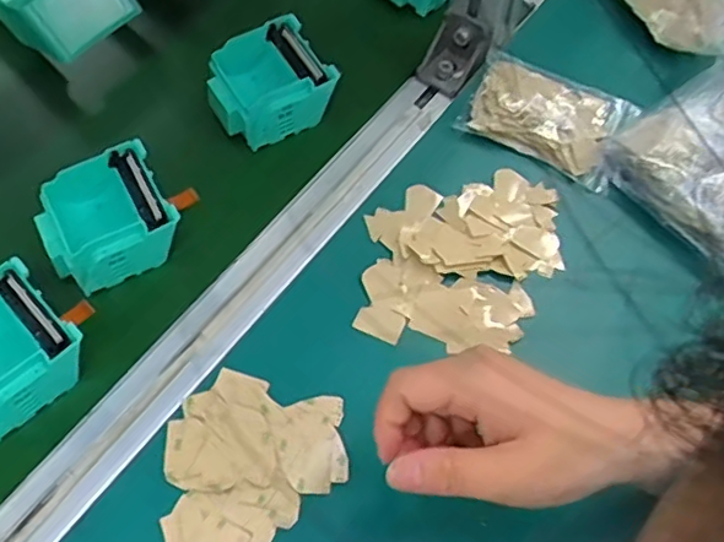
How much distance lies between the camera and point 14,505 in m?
0.38

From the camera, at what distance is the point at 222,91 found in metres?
0.48

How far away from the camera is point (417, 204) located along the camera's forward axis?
468 millimetres

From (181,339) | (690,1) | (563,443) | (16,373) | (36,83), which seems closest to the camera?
(563,443)

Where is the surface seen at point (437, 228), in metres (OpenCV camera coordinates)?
(0.050, -0.028, 0.457)

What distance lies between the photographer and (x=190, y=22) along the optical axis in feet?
1.88

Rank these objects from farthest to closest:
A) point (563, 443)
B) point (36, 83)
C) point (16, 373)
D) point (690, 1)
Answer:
1. point (36, 83)
2. point (690, 1)
3. point (16, 373)
4. point (563, 443)

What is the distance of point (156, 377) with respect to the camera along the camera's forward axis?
41.5 centimetres

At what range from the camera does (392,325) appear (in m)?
0.43

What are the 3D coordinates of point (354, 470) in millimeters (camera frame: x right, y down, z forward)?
(-4, 112, 388)

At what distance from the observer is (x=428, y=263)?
444mm

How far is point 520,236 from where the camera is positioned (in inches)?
17.96

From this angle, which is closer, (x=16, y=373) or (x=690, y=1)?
(x=16, y=373)

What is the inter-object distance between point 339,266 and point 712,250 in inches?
9.43

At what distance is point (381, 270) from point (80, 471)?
21.1cm

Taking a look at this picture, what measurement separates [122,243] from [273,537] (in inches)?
7.65

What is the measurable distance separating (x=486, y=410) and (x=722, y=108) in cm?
31.7

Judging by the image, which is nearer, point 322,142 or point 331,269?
point 331,269

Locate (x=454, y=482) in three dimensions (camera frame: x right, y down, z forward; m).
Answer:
(0.038, 0.087, 0.286)

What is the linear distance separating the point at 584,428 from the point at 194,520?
0.21 meters

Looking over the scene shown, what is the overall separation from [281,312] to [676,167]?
270 mm

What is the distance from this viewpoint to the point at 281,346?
421 mm

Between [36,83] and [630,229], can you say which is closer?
[630,229]
